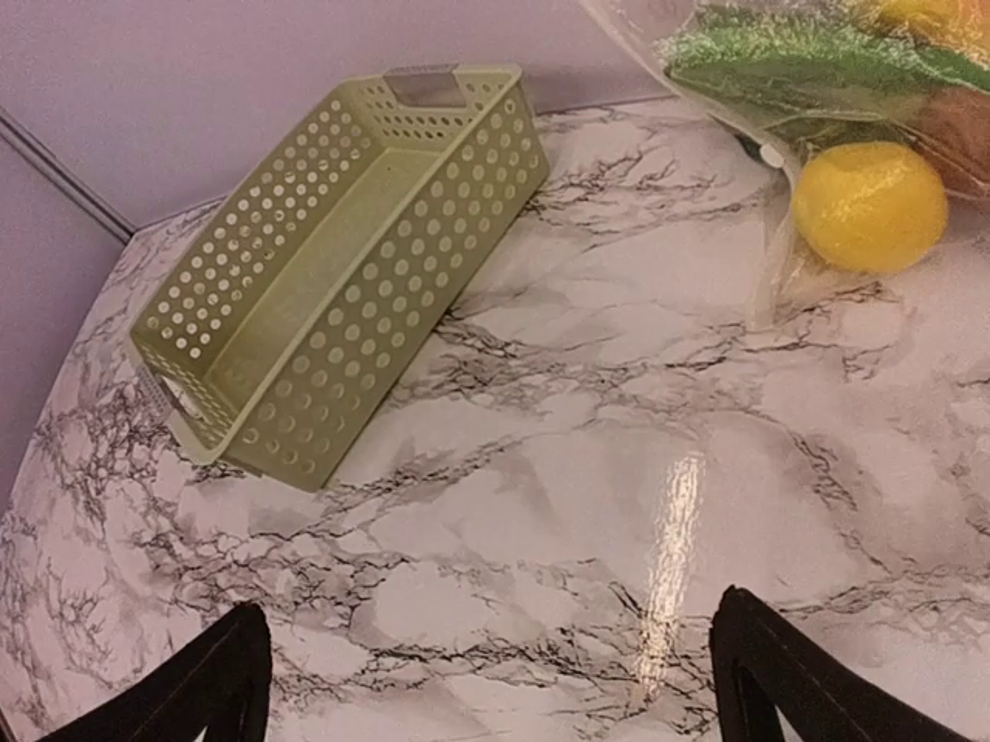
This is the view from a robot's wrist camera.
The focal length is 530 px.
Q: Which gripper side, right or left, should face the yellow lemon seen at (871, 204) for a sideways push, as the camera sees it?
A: right
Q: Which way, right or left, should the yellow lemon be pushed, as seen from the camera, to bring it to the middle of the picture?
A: left
